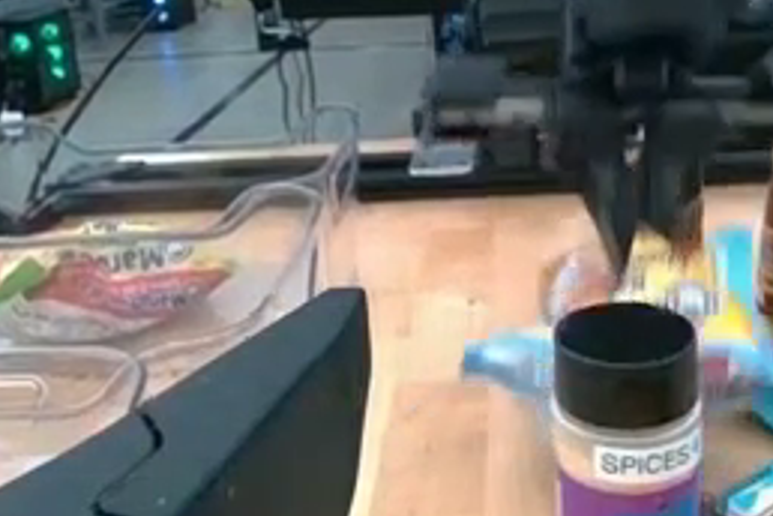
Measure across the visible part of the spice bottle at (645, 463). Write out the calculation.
Real size ≈ 4.4 cm
Opposite edges: (558, 463), (699, 463)
Size in the image = 699 − 558 = 141 px
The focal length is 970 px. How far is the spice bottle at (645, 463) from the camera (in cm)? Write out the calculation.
Depth = focal length × real size ÷ size in the image = 970 × 4.4 ÷ 141 = 30.3 cm
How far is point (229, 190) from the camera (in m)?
0.791
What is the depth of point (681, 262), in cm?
41.0
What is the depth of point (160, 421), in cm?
7.2
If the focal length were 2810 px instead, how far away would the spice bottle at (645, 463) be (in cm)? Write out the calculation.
Depth = focal length × real size ÷ size in the image = 2810 × 4.4 ÷ 141 = 87.7 cm
